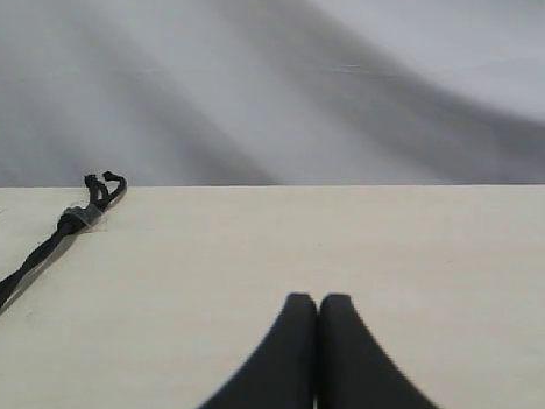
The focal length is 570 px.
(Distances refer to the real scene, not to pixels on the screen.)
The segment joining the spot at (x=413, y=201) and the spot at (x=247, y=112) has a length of 43.2 cm.
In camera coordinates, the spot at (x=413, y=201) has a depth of 65.4 cm.
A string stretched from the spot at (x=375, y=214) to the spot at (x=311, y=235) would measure 8.2 cm.
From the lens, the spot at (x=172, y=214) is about 66.2 cm away.
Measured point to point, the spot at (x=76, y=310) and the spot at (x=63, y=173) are 66.7 cm apart.
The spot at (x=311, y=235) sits 59.8 cm from the camera.
